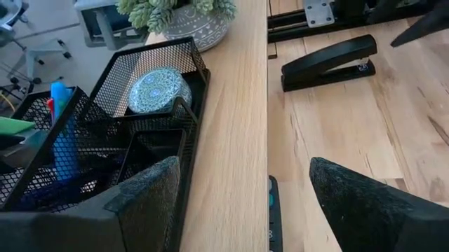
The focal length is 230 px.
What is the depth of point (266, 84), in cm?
24.7
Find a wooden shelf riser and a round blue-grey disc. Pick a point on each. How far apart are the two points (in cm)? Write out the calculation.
Wooden shelf riser: pixel (231, 126), depth ≈ 22.8 cm
Round blue-grey disc: pixel (158, 89), depth ≈ 22.4 cm
Offset in the image plane ≈ 8.1 cm
Depth offset = 22.8 - 22.4 = 0.4 cm
Straight-line distance = √(offset in the image plane² + depth offset²) = √(8.1² + 0.4²) = 8.1 cm
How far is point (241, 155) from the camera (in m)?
0.207
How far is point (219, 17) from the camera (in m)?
0.273
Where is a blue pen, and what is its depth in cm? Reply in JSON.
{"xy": [64, 136], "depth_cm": 15.1}
